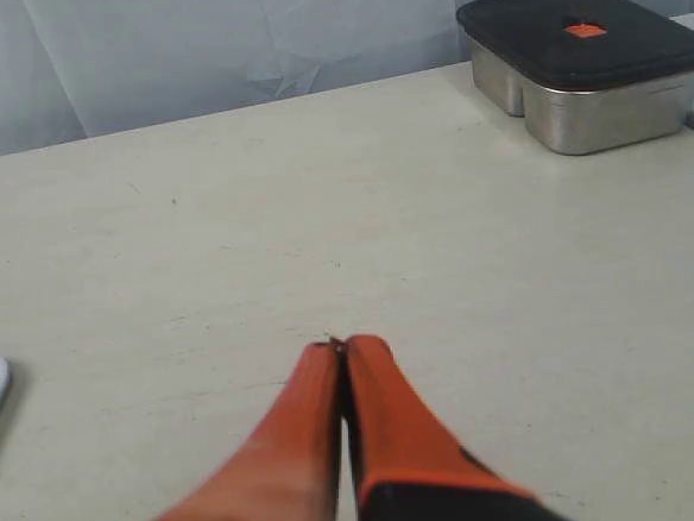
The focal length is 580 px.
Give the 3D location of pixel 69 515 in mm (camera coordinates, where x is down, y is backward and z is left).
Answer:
(122, -290, 133)

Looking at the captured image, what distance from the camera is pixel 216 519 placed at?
0.06 m

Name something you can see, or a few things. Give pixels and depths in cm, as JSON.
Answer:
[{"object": "black lid", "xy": [581, 60], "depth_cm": 44.1}]

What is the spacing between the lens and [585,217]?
416 millimetres

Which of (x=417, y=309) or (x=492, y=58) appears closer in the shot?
(x=417, y=309)

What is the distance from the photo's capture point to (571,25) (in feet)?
1.64

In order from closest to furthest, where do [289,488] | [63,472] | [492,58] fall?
[289,488], [63,472], [492,58]

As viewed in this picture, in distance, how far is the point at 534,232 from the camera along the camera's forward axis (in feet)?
1.34

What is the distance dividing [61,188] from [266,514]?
552 mm

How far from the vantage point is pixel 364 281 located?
1.286 feet

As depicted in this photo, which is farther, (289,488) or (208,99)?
(208,99)

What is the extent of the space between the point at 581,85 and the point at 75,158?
47.6 cm

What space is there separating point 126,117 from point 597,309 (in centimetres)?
55.5

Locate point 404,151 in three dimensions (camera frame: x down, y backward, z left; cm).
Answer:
(-9.7, -51.7, -5.1)

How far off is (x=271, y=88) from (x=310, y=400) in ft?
2.04

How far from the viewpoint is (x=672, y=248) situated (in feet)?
1.25

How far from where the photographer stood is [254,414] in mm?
322

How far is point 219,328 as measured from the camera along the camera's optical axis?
0.38 metres
